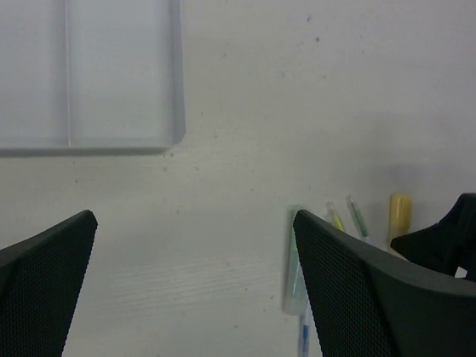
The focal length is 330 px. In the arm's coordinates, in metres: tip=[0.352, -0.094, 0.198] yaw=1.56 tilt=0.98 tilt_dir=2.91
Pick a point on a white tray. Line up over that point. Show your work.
White tray: at (53, 60)
Spot straight below the gripper: (137, 221)
Error right in the picture ≈ -0.082 m
Error up in the picture ≈ 0.148 m
Picture right, in the arm's axes = (cos(yaw), sin(yaw)) = (cos(1.56), sin(1.56)) = (0.011, 1.000)
Picture up, in the arm's axes = (-sin(yaw), cos(yaw)) = (-1.000, 0.011)
Move = error right · picture right + error up · picture up = -0.082 · (0.011, 1.000) + 0.148 · (-1.000, 0.011) = (-0.149, -0.080) m
Target = tip + move = (0.352, -0.094) + (-0.149, -0.080) = (0.203, -0.174) m
Distance to move = √((-0.149)² + (-0.080)²) = 0.169 m
Lined up before moving (within 0.02 m)? 0.169 ≥ 0.02, so no
